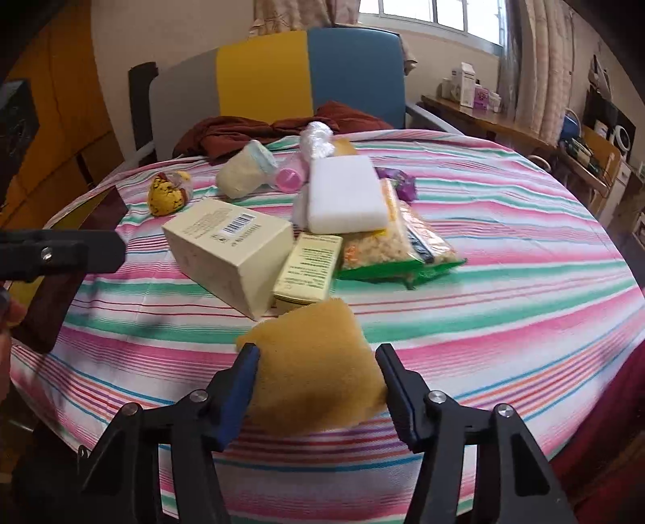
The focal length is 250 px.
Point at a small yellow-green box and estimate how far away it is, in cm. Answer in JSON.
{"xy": [311, 268], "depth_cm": 15.4}
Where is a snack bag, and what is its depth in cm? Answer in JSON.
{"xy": [395, 242], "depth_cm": 17.1}
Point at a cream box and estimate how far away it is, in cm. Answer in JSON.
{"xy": [230, 250], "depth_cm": 14.0}
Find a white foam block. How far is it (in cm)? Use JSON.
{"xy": [345, 196], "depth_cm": 17.7}
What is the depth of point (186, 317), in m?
0.169
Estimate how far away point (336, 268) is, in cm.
16.6
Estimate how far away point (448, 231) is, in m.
0.225
